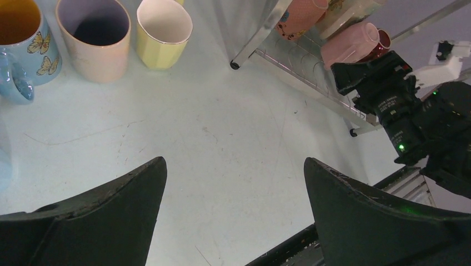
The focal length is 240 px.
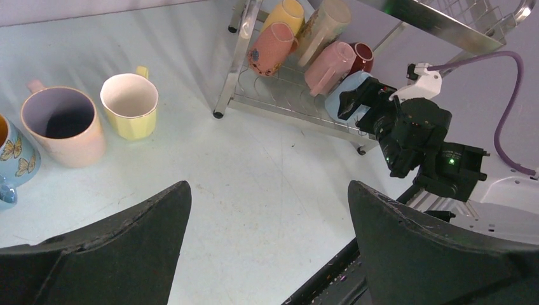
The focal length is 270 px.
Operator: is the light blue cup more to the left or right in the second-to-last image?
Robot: left
